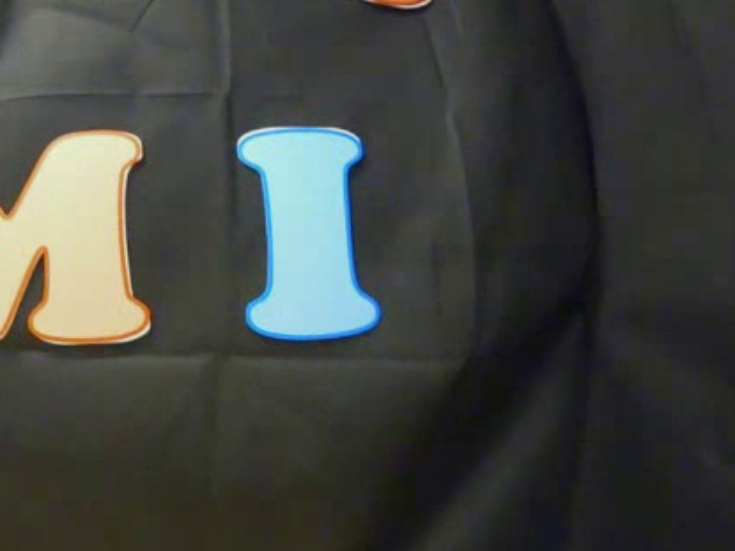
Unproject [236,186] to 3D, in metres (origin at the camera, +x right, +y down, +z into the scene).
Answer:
(-0.155, -0.125, 0.678)

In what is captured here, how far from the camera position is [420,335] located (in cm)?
71.6

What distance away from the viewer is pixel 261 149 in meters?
0.693

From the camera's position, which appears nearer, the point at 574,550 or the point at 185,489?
the point at 185,489

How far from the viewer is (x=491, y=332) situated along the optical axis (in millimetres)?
744

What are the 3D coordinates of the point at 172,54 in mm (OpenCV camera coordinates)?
(-230, -348, 684)

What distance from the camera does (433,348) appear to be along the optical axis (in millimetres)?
718

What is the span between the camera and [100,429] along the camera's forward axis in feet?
1.933

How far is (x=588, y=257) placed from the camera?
818 mm

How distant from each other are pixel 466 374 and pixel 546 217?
28.5 centimetres

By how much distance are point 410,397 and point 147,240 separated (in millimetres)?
390

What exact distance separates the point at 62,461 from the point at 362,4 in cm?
85.7

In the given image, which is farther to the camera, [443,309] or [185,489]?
[443,309]

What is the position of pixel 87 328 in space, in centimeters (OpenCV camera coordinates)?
(-32.6, 6.8, 59.8)

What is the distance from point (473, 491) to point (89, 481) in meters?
0.524

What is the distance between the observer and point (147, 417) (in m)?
0.609

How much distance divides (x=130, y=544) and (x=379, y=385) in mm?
393

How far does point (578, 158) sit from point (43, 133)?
30.55 inches

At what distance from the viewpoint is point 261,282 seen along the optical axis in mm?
668

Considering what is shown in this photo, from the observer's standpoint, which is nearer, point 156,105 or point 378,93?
point 156,105

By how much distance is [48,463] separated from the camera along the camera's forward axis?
565mm
